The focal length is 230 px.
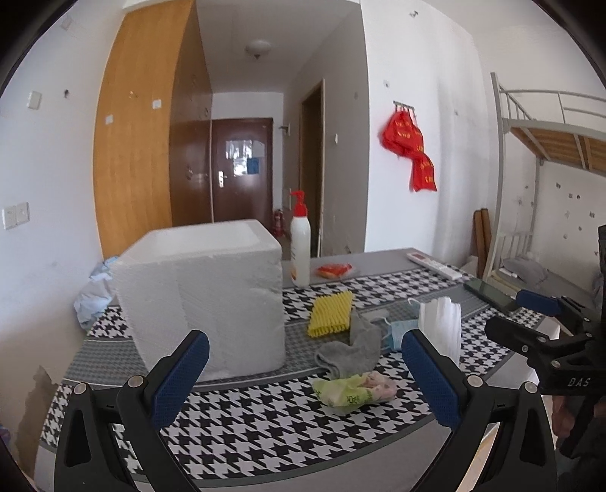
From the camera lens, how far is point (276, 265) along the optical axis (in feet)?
0.733

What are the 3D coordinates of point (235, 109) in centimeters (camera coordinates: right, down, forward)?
(-113.4, -250.5, 308.1)

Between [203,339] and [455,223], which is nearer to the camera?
[203,339]

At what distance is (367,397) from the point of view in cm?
19.7

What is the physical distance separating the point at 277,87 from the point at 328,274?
3770 mm

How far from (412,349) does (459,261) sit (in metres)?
2.419

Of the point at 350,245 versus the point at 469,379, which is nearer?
the point at 469,379

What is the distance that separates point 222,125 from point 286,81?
1228 mm

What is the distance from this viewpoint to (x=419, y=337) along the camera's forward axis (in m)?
0.094

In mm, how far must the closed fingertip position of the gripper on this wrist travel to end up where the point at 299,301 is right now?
307

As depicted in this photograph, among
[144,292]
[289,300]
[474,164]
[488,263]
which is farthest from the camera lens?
[474,164]

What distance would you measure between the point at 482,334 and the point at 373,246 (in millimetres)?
1325

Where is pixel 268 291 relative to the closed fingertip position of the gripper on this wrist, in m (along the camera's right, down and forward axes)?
(-0.035, -0.007, 0.099)

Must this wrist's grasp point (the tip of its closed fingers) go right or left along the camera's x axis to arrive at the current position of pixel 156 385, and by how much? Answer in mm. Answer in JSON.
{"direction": "left", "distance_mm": 52}

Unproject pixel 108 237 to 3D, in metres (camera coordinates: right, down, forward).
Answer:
(-1.284, -0.168, 1.123)

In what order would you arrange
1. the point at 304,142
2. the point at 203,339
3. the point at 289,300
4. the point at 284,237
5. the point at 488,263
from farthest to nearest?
the point at 284,237, the point at 304,142, the point at 488,263, the point at 289,300, the point at 203,339

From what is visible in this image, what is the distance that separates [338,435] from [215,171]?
385.9cm

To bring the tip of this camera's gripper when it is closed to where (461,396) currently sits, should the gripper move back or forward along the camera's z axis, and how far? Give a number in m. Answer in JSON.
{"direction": "back", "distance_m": 0.075}

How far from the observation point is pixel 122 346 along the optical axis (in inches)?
10.73

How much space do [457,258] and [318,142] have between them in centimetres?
197.8

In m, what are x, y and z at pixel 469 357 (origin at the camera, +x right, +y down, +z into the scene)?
(0.246, 0.140, 0.262)

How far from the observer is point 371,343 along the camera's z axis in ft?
0.955

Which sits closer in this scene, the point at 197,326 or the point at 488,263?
the point at 197,326

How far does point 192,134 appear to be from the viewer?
68.31 inches

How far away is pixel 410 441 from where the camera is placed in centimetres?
16.4

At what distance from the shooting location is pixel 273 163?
11.768ft

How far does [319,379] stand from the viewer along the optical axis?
0.259 meters
